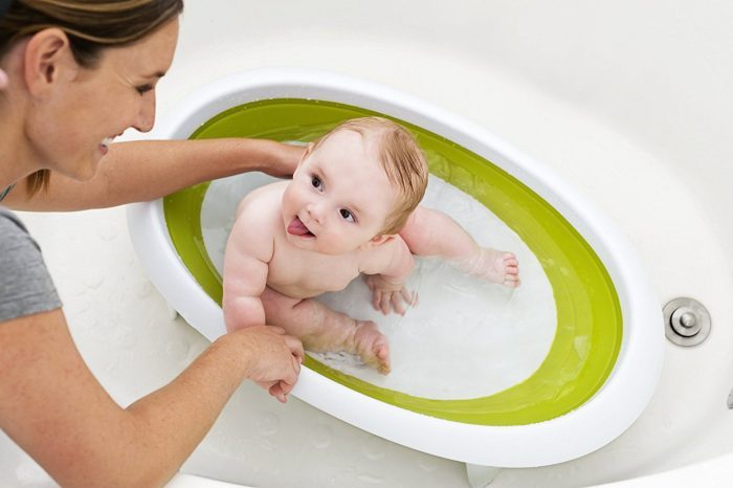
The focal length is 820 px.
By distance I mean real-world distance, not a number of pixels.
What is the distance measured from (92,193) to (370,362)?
1.59 ft

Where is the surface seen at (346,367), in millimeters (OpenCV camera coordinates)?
(-32, 191, 1270)

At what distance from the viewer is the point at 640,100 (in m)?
1.63

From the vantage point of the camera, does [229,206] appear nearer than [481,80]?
Yes

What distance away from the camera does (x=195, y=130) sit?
1354 millimetres

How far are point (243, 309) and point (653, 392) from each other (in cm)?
65

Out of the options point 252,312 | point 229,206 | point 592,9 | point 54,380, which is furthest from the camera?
point 592,9

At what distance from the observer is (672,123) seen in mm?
1604

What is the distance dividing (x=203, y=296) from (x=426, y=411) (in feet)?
1.20

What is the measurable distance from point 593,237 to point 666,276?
0.28 metres

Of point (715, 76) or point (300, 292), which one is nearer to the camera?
point (300, 292)

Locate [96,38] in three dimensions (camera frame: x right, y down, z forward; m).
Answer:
(-0.21, -0.16, 0.65)

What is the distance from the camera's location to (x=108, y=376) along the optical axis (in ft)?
4.59

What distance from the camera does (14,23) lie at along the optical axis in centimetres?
62

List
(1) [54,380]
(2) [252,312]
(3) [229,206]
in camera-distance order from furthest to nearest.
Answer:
1. (3) [229,206]
2. (2) [252,312]
3. (1) [54,380]

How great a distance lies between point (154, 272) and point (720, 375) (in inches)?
37.8

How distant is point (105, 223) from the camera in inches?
61.2

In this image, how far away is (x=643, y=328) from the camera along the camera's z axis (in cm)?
122

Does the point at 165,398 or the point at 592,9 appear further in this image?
the point at 592,9

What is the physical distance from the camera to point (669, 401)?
138 cm

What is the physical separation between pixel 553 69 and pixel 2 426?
132cm

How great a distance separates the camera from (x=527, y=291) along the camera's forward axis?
53.4 inches

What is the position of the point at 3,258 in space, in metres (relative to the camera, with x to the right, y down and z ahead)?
(-0.32, 0.01, 0.72)
